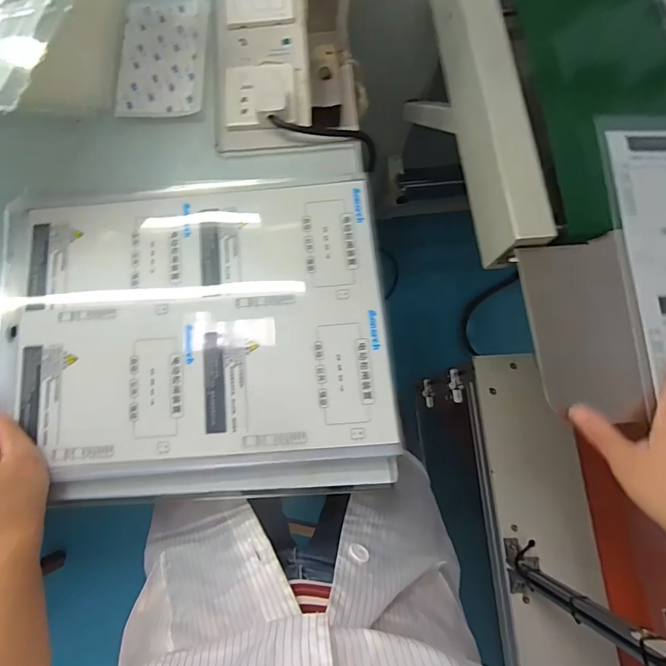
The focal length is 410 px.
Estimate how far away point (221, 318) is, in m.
0.405
